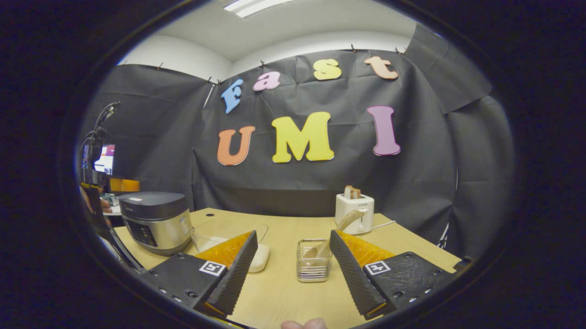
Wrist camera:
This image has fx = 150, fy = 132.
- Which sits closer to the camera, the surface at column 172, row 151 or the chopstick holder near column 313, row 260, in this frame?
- The chopstick holder near column 313, row 260.
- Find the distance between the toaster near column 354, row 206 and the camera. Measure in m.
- 0.519 m.
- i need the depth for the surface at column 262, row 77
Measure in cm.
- 99.2 cm.
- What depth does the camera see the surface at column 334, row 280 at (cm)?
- 26.2 cm.
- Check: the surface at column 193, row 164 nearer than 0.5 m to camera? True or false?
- False.
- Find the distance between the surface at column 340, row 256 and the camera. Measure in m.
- 0.106 m.
